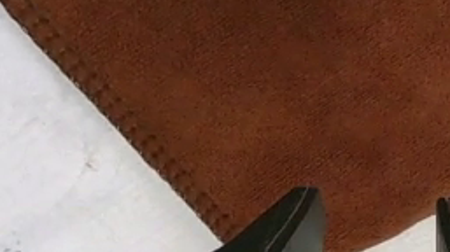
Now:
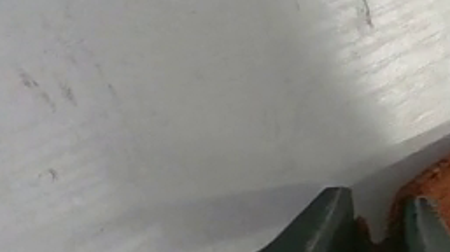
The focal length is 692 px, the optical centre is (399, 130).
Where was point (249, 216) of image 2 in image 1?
out of view
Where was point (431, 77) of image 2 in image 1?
out of view
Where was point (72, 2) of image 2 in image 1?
out of view
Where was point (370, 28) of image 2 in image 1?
out of view
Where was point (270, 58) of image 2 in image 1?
out of view
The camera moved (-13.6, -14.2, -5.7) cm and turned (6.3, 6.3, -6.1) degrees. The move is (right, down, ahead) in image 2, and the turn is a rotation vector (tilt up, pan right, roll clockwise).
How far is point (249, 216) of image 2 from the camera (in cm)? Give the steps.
Same point in image 1: out of view, so can't triangulate
Estimated depth ≈ 15.0 cm
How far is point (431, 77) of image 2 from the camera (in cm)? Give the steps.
Same point in image 1: out of view, so can't triangulate
Estimated depth ≈ 14.8 cm
